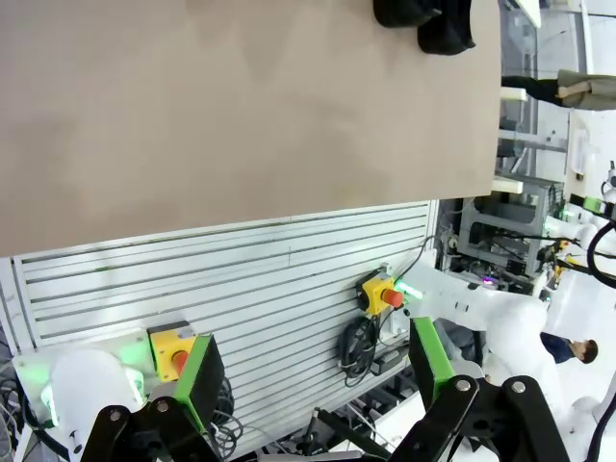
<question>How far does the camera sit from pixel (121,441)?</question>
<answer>8 cm</answer>
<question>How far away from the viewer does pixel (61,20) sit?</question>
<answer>23 cm</answer>
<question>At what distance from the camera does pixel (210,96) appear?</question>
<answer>36 cm</answer>
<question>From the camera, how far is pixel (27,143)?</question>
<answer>25 cm</answer>
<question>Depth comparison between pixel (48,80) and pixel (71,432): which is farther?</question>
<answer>pixel (71,432)</answer>
